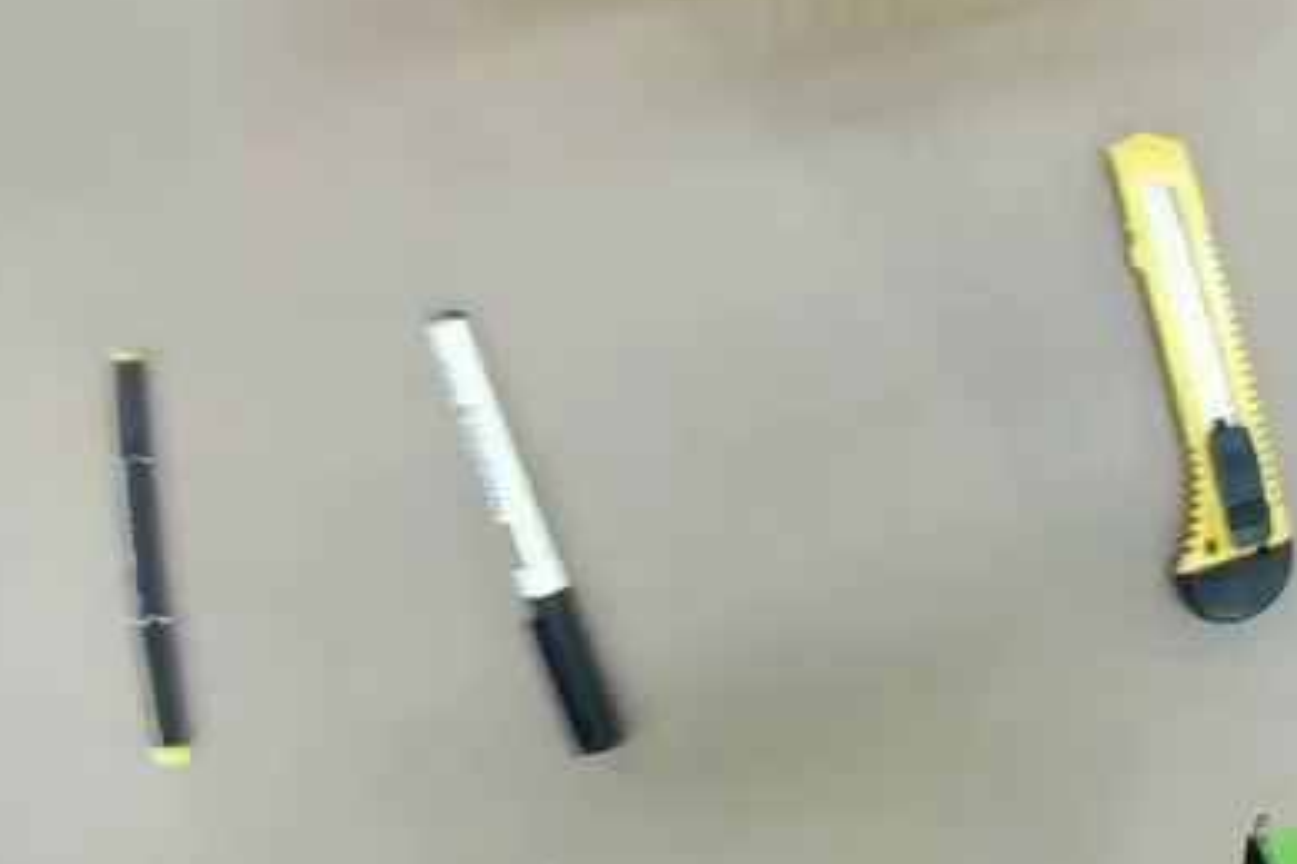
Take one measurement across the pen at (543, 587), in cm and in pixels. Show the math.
Real span ≈ 13.6 cm
Endpoints: (444, 316), (602, 748)
Apparent span = √((602 − 444)² + (748 − 316)²) = 460 px
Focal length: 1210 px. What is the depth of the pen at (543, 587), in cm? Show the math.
Depth = focal length × real span ÷ apparent span = 1210 × 13.6 ÷ 460 = 35.8 cm
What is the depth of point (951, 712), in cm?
35.6
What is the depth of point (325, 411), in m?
0.347
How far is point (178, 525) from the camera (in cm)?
34.9
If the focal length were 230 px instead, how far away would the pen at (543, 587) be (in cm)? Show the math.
Depth = focal length × real span ÷ apparent span = 230 × 13.6 ÷ 460 = 6.8 cm
